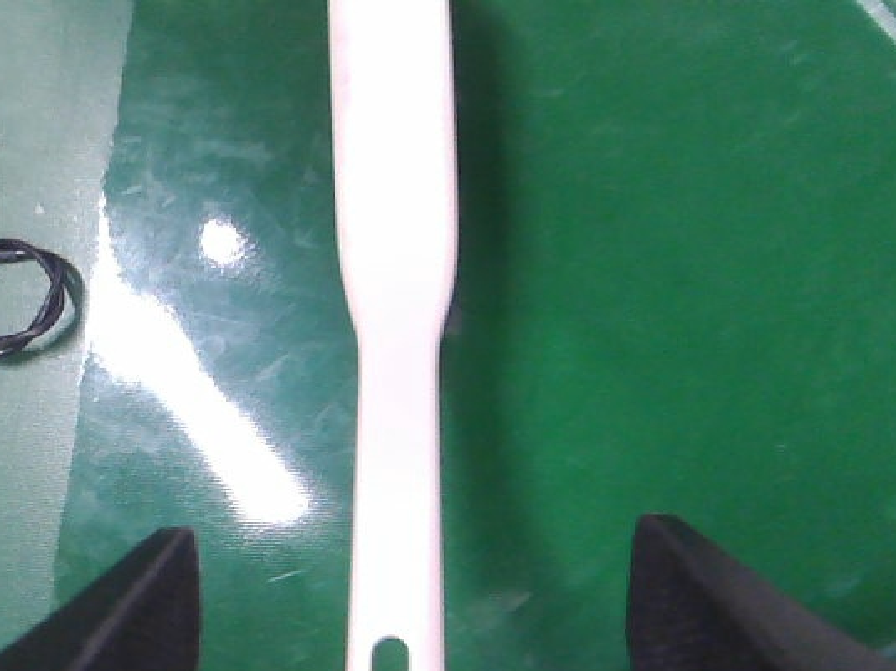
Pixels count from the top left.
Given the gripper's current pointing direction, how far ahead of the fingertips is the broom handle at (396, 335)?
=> Close to 13.0 cm.
